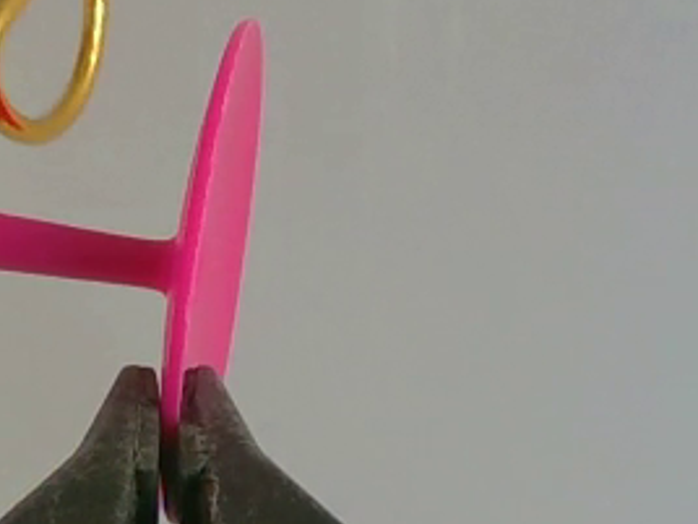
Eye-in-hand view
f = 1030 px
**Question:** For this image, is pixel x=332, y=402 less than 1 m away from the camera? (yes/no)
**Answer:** yes

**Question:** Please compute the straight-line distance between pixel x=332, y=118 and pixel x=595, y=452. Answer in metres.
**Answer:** Around 0.183 m, point to point.

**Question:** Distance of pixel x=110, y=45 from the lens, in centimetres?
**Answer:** Maybe 41.9 cm.

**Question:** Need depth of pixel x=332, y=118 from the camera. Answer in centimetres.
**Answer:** 41.3 cm from the camera.

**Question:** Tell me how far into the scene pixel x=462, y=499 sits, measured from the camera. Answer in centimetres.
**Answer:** I'd estimate 48.8 cm.

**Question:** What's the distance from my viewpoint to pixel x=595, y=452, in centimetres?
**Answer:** Approximately 45.9 cm.

